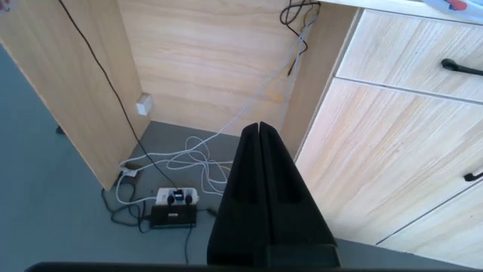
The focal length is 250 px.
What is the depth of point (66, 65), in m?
0.754
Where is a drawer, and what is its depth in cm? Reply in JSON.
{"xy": [401, 44], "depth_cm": 41.6}
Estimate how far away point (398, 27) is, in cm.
39.8
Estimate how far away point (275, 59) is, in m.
0.987
